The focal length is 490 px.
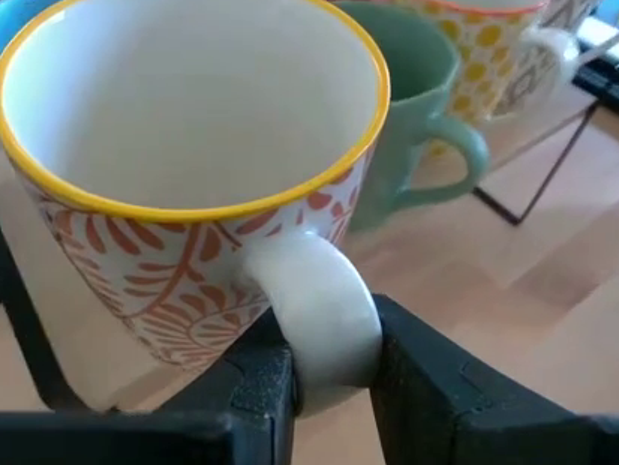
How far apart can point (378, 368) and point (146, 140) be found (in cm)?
9.4

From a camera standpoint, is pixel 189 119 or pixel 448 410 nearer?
pixel 448 410

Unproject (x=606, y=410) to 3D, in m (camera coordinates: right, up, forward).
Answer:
(0.226, -0.136, 0.381)

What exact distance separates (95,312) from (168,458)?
0.231 m

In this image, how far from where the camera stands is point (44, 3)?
262 mm

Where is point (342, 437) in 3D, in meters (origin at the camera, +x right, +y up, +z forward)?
(0.024, -0.150, 0.357)

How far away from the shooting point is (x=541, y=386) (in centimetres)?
39.1

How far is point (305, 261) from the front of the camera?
3.57 inches

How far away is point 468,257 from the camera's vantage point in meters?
0.465

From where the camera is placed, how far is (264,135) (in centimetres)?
14.2

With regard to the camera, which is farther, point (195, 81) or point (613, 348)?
point (613, 348)

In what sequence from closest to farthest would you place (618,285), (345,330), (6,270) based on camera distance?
(345,330), (6,270), (618,285)

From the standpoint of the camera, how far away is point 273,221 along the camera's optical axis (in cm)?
9.0

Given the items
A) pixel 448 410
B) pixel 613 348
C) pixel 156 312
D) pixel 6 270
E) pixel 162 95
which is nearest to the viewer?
pixel 448 410

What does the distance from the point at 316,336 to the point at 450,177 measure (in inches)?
10.02

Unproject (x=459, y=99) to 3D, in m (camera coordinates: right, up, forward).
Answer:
(0.083, 0.074, 0.275)

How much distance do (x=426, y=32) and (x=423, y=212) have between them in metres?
0.274

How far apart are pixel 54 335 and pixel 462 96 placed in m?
0.249

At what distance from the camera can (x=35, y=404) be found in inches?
14.06

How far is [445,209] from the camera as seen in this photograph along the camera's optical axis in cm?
50.2

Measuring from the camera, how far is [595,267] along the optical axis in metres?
0.466

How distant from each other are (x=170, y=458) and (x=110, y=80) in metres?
0.115
